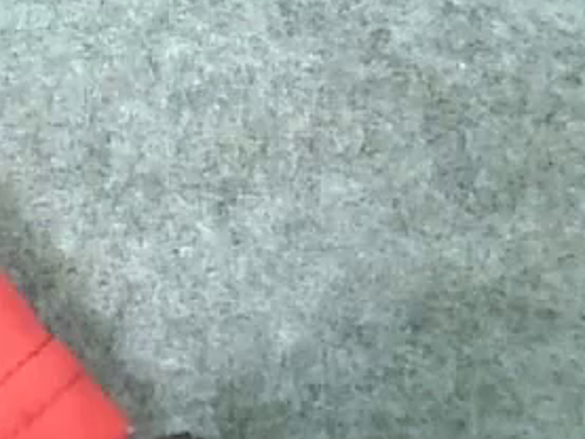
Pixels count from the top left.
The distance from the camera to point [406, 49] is 17.9 cm.
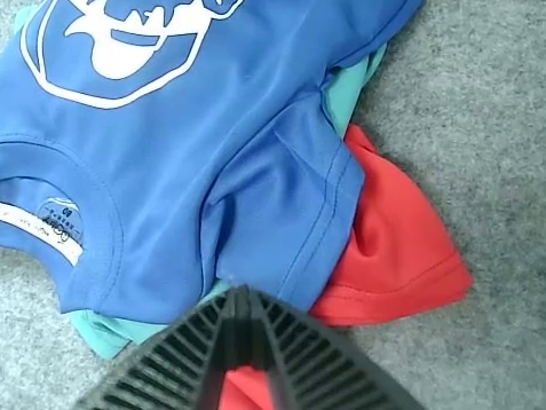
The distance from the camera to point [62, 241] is 28.4 cm.
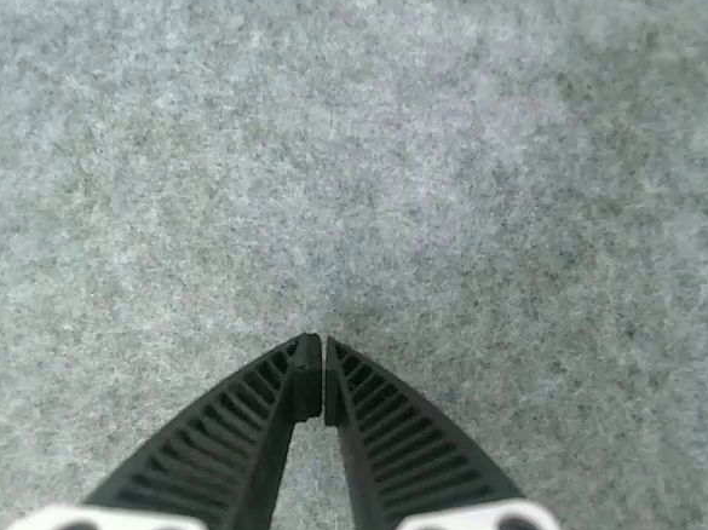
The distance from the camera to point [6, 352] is 14.3 cm.
